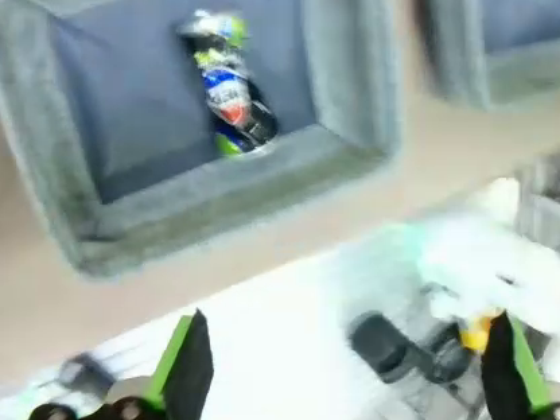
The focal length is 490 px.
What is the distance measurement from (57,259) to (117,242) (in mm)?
65

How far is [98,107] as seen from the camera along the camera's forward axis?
36.2 cm

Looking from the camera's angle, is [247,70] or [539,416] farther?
[247,70]

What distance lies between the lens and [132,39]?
352mm

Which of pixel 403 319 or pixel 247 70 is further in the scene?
pixel 403 319

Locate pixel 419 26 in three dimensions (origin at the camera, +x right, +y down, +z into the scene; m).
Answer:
(0.135, -0.182, 0.446)

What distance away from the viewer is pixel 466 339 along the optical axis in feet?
2.829

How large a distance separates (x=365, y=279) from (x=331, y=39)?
0.428 meters

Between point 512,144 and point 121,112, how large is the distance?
462mm

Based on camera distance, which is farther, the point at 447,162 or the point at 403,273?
the point at 403,273

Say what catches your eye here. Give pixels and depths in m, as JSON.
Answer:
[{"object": "can", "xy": [225, 98], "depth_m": 0.358}]

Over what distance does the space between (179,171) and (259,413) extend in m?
0.516

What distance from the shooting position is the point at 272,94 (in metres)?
0.416

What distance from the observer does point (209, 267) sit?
466 mm

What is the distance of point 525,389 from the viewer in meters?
0.096

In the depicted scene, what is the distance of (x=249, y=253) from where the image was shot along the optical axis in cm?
47.8

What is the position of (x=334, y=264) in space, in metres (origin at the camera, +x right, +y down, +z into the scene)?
(0.078, 0.079, 0.698)

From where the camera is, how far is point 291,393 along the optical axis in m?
0.774
